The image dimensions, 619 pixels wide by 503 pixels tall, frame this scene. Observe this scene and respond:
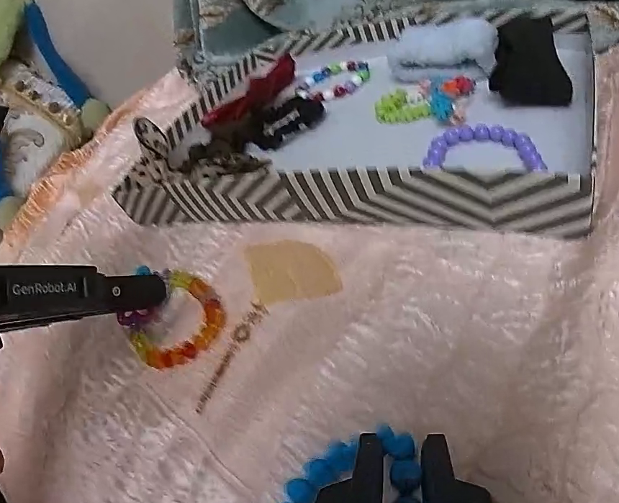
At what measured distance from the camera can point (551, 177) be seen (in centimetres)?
15.3

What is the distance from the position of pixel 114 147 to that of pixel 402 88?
394 millimetres

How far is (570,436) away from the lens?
10.9cm

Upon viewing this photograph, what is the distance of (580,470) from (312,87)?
0.371 metres

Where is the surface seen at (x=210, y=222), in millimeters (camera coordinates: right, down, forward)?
(-68, -21, 298)

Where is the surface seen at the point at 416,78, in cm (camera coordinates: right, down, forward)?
(7.6, -13.6, 31.8)

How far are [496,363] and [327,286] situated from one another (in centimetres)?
9.0

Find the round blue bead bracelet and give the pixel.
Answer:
(316, 473)

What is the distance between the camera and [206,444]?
171mm

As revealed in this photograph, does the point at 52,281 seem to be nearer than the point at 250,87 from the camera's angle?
Yes

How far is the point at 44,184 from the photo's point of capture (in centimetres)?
57.3

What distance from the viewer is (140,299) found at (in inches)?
9.31

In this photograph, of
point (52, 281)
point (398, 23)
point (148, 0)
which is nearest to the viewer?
point (52, 281)

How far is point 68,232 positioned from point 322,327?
0.393 meters

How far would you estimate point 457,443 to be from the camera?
0.415 ft

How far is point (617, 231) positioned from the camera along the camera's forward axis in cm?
14.8

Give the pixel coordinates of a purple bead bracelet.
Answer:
[485, 142]

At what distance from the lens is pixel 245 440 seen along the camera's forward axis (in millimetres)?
165

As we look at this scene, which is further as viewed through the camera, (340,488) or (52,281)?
(52,281)
